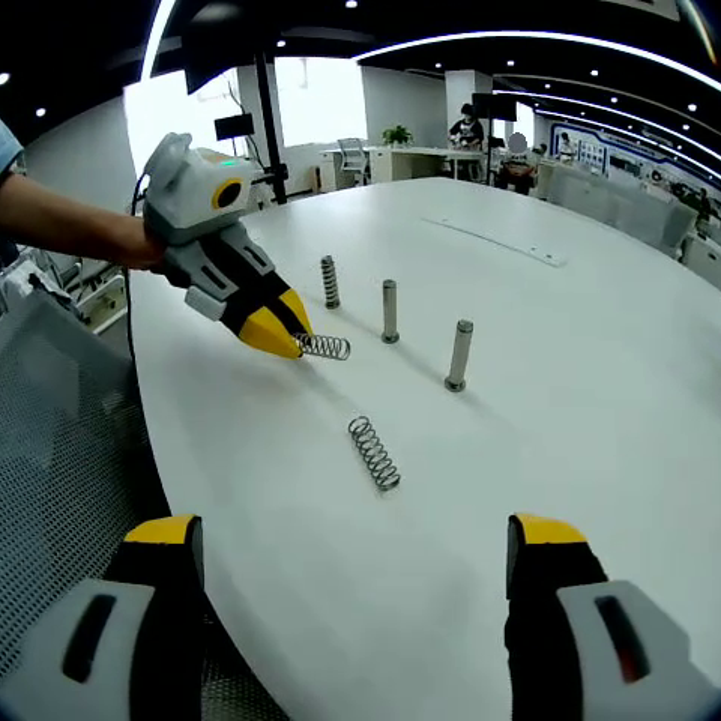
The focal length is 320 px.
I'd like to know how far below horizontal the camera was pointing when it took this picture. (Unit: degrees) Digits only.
41

